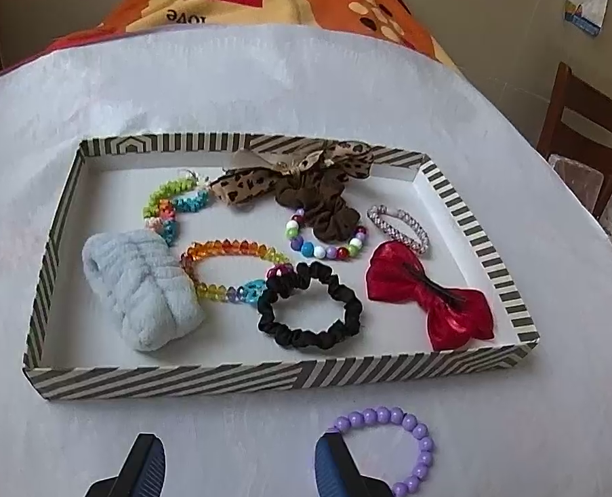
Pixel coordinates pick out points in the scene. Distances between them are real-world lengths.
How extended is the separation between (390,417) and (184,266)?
6.55 inches

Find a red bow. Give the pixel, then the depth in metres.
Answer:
(428, 300), 0.294 metres

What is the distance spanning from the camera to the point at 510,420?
256 mm

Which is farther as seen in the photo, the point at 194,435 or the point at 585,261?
the point at 585,261

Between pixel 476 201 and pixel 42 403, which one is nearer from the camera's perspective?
pixel 42 403

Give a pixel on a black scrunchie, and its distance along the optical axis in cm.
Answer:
(309, 305), 28.2 cm

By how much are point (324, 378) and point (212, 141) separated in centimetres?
23.3

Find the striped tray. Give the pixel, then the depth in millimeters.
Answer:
(276,375), 211 millimeters

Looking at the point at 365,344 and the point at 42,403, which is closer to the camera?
the point at 42,403

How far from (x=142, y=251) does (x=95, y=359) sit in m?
0.071

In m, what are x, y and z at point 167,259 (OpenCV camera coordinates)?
(-0.082, 0.005, 0.241)

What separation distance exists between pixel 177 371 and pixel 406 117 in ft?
1.458

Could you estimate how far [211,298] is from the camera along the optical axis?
10.47 inches

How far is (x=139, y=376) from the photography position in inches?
7.35

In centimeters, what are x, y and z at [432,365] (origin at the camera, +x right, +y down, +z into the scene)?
(8.0, 6.9, 24.4)

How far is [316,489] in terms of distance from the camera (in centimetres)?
19.4

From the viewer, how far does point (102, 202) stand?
31.3 centimetres

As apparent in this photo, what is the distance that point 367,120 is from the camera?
487 mm

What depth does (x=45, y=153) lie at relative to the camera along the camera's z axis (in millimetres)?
344

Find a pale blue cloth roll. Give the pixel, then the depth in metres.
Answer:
(144, 288), 0.219 metres

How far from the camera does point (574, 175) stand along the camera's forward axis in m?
0.965
